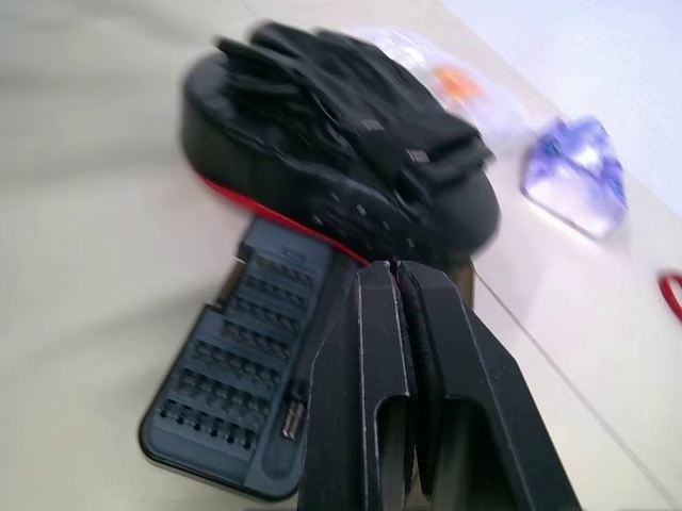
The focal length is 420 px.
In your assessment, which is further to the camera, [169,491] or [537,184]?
[537,184]

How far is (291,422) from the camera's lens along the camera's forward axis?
0.207 m

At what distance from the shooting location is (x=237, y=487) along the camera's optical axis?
0.608 feet

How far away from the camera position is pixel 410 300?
0.245 feet

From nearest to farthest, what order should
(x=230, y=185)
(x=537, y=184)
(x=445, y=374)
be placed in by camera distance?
1. (x=445, y=374)
2. (x=230, y=185)
3. (x=537, y=184)

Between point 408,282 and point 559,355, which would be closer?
point 408,282

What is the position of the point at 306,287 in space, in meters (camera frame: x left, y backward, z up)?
(0.018, -0.257, -0.020)

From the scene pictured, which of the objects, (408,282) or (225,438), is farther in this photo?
(225,438)

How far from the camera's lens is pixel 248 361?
0.714 ft

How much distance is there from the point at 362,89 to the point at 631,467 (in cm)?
32.0

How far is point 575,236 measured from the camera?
17.19 inches

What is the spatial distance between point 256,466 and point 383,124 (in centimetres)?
20.1

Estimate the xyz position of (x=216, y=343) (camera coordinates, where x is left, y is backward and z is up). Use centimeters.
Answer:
(6.2, -21.8, -4.5)

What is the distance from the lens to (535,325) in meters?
0.338

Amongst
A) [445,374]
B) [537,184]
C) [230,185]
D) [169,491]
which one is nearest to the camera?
[445,374]

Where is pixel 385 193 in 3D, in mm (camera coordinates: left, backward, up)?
(-28, -238, 35)

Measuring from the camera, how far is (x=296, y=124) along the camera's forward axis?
0.819ft

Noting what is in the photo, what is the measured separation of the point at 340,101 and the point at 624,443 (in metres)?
0.311

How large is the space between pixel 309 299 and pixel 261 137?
99 mm

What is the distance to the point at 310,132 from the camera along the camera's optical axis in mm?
246

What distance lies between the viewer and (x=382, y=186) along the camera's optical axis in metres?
0.239

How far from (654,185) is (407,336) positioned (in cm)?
65.3

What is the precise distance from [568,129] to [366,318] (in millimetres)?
482
